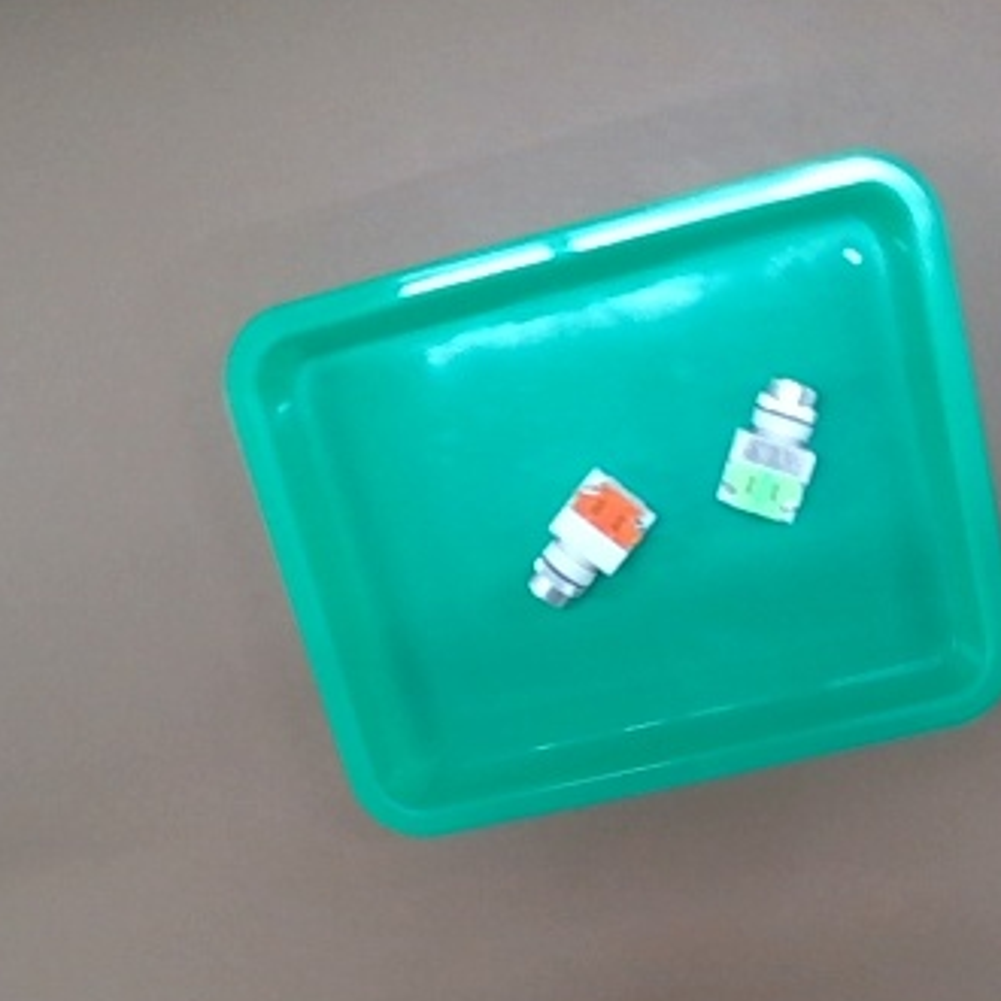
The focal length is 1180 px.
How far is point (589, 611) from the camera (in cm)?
58.6
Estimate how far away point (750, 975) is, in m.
0.628
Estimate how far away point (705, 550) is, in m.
0.576
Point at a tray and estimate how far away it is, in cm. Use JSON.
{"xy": [438, 465], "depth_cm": 57.3}
